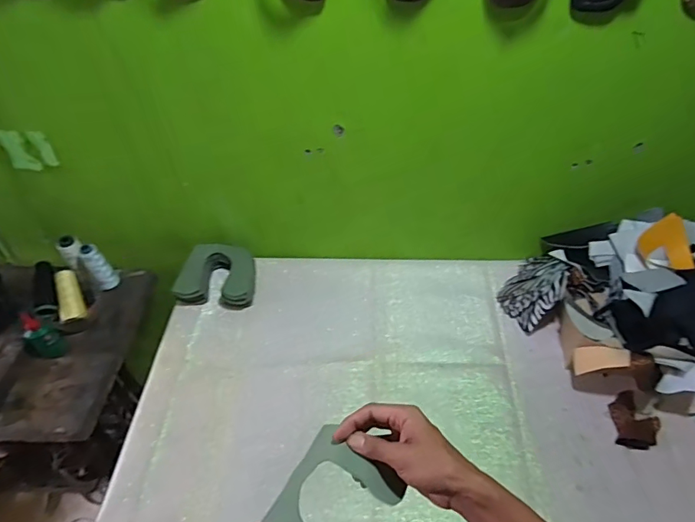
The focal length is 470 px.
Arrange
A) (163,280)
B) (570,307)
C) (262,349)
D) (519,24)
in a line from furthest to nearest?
(163,280) > (262,349) > (570,307) > (519,24)

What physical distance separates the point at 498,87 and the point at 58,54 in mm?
725

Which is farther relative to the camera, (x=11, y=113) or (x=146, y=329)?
(x=146, y=329)

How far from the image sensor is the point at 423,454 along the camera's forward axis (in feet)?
1.422

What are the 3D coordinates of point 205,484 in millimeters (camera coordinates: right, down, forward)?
(-235, 376, 808)

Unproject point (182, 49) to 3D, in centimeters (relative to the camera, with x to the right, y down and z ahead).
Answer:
(-25.9, -33.6, 79.3)

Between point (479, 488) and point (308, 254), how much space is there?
765 mm

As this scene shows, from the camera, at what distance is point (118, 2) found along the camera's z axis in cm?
74.3

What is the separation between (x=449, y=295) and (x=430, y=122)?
383 mm

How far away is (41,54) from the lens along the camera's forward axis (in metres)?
0.826

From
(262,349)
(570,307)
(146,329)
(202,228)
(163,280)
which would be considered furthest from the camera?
(146,329)

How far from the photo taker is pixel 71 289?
101.2 centimetres

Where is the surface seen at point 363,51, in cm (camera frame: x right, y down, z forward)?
(3.0, -35.1, 80.0)

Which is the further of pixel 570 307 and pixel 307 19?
pixel 570 307

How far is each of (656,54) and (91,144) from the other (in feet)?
3.336

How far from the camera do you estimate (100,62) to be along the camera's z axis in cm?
82.7

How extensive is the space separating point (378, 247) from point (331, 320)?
220mm

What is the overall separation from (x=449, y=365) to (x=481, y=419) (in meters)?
0.123

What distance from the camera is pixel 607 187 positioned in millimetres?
946

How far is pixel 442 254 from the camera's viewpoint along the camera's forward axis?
1105 millimetres

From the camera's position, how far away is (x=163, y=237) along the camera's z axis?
3.642ft

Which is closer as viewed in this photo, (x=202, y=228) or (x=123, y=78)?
(x=123, y=78)

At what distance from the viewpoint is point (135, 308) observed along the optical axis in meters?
1.081
